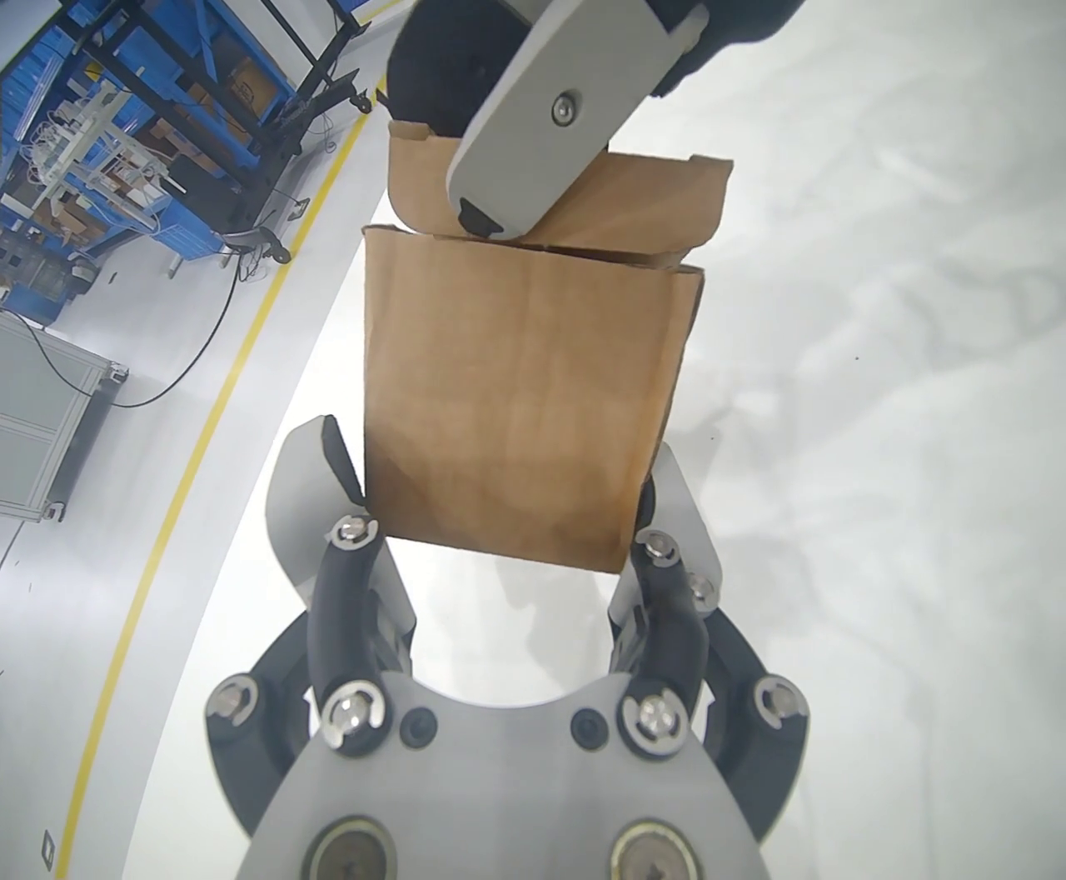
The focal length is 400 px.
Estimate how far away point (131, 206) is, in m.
2.380
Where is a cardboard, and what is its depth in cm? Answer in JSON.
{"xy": [627, 202], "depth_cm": 8.3}
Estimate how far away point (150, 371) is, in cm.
216.4
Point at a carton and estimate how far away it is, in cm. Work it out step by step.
Position in the image: (523, 367)
Edge pixels: (488, 553), (544, 217)
Apparent size = sqrt((544 - 488)^2 + (553 - 217)^2) = 341 px
True size ≈ 8.9 cm
Depth = focal length * true size / apparent size = 400 * 8.9 / 341 = 10.4 cm
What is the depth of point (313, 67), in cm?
242.1
